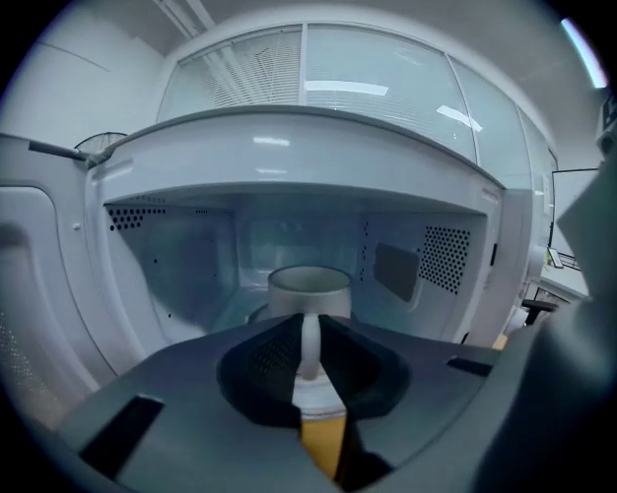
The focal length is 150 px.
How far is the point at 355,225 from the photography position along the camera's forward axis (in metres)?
0.335

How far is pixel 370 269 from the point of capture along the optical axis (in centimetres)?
29.6

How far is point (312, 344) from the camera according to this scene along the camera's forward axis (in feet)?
0.315

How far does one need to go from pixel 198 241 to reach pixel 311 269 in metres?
0.160

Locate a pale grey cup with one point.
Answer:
(308, 285)

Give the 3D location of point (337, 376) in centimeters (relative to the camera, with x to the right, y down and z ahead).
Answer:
(1.9, 8.3, 7.7)

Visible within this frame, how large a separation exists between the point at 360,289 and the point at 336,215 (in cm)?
17.3

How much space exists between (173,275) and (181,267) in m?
0.017

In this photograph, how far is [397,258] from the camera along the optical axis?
8.37 inches

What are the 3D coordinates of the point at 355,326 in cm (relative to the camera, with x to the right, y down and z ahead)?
(2.9, 5.0, 8.5)

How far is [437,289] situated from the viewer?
0.444 ft

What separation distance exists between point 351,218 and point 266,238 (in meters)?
0.196

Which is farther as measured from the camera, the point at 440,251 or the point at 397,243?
the point at 397,243

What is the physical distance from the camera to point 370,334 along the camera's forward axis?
7.3cm

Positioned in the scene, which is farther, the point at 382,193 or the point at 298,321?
the point at 298,321

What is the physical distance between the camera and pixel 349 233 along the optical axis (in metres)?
0.337

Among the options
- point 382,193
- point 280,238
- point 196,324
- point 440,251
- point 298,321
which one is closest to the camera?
point 382,193

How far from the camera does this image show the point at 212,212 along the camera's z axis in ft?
0.697
